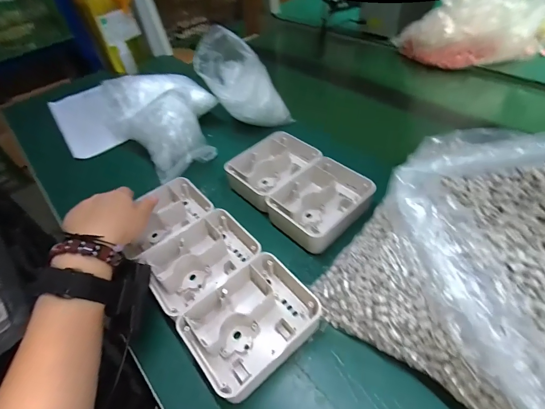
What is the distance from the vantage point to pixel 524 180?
0.335 metres

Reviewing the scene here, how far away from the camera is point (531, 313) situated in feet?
0.844

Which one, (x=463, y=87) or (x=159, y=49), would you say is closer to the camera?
(x=463, y=87)

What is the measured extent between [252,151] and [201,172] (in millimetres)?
94

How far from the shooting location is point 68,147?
60.9cm

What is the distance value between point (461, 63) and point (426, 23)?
0.393 feet

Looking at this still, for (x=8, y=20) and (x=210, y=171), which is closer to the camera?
(x=210, y=171)

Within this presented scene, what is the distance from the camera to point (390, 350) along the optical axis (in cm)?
29.8

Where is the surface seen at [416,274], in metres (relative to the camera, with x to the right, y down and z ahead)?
(0.129, 0.062, 0.276)

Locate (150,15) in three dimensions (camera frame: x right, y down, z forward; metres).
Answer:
(-0.318, -0.493, 0.803)

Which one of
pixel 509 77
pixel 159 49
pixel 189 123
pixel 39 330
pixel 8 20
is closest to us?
pixel 39 330

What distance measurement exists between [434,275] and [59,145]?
67.8cm

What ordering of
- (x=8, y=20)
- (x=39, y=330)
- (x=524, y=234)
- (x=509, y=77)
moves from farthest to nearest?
1. (x=8, y=20)
2. (x=509, y=77)
3. (x=524, y=234)
4. (x=39, y=330)

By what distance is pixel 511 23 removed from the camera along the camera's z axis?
1.993 ft

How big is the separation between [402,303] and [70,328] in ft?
0.975

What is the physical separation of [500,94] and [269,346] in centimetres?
74.1

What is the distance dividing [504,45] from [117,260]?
80.7 centimetres

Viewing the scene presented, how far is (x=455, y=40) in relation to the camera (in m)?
0.667

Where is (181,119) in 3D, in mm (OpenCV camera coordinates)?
(-143, -134, 485)

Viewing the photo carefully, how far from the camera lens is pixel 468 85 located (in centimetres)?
71.1

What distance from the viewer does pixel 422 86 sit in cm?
76.6

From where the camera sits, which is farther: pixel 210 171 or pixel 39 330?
pixel 210 171

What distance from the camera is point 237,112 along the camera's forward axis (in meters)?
0.546
